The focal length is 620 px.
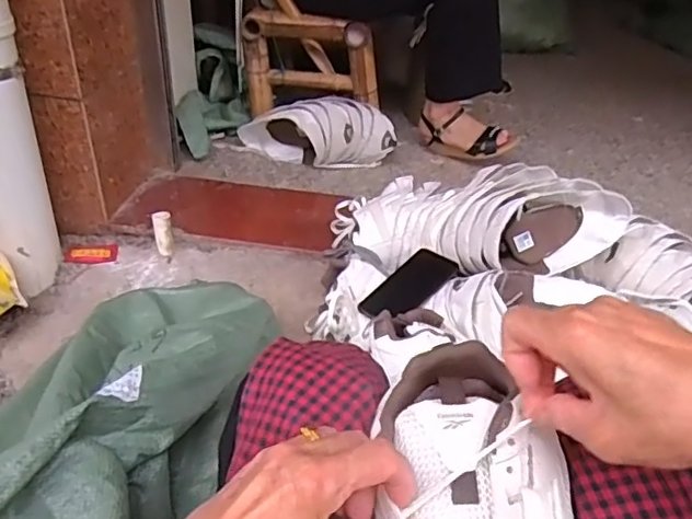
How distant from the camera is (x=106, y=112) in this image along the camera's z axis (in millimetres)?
1131

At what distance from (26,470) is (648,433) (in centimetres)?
42.4

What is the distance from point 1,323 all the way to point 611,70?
1.820 metres

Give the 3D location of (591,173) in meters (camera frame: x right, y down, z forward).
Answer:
(0.557, -0.195, 1.413)

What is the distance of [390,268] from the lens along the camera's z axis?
101.0 cm

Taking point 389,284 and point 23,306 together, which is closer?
point 389,284

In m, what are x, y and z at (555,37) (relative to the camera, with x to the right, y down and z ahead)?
(0.680, -0.719, 2.019)

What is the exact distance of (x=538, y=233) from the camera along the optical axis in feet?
3.117

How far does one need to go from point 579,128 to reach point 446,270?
2.913ft

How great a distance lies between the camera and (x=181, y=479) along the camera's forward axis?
62.1 cm

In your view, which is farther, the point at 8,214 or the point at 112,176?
the point at 112,176

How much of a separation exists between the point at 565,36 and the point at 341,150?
1125 mm

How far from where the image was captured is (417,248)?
1.009 m

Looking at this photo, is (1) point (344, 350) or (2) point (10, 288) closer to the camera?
(1) point (344, 350)

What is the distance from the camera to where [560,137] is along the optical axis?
155.5cm

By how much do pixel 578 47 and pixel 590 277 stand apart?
133.0 centimetres

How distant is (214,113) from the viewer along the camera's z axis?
151.7 cm

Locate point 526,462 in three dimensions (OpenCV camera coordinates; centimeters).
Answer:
(10.6, 11.9, 36.5)

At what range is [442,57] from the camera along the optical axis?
1328 millimetres

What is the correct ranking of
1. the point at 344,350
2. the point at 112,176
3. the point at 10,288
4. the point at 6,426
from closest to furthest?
the point at 344,350
the point at 6,426
the point at 10,288
the point at 112,176

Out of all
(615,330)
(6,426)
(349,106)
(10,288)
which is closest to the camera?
(615,330)

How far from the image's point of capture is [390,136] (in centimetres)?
135.3

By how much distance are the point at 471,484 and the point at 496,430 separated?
0.112 ft
